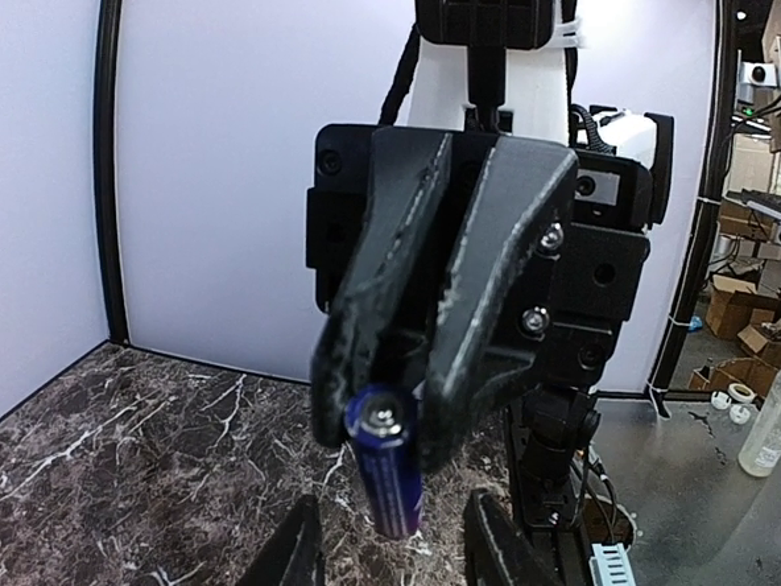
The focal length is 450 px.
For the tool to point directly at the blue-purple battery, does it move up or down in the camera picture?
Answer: Up
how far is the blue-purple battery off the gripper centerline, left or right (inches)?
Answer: 0.1 in left
